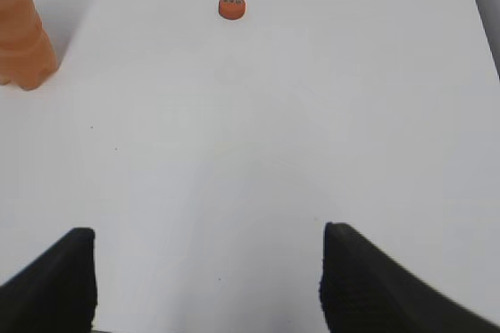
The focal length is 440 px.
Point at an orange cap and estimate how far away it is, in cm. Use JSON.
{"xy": [230, 5], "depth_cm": 47.7}
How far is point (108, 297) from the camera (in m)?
0.318
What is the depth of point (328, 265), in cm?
11.5
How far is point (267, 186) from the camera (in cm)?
37.5
